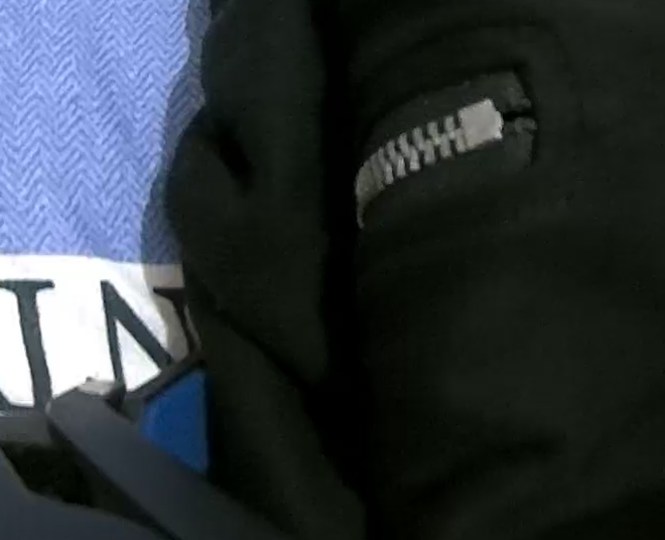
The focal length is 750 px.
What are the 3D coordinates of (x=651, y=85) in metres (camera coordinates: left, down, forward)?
(-0.051, -0.030, 0.110)

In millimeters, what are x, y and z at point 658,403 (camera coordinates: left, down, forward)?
(-51, 23, 112)

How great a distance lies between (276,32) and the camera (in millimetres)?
134

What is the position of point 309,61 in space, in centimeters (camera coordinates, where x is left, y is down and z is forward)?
(0.5, -3.7, 13.3)

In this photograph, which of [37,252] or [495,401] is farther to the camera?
[37,252]

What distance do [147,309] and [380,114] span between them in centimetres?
5.6

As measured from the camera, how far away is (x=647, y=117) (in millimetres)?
110

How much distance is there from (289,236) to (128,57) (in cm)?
5.8

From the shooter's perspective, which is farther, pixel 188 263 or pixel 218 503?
pixel 188 263

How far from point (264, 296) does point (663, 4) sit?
3.33 inches

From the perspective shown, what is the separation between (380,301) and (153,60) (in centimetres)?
7.5

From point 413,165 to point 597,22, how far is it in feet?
0.125

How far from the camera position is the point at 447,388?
11.0 centimetres

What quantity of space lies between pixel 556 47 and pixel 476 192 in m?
0.026

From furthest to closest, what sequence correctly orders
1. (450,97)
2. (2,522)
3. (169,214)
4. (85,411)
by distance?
1. (169,214)
2. (450,97)
3. (85,411)
4. (2,522)

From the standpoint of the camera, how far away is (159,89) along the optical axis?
0.151 metres

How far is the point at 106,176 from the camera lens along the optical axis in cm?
14.2

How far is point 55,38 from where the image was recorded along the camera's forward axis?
0.479 feet

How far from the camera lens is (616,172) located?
0.109 meters

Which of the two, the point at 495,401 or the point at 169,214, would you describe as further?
the point at 169,214

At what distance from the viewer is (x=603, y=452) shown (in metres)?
0.110

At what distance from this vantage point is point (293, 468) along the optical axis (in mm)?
117

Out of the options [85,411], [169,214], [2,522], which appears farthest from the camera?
[169,214]
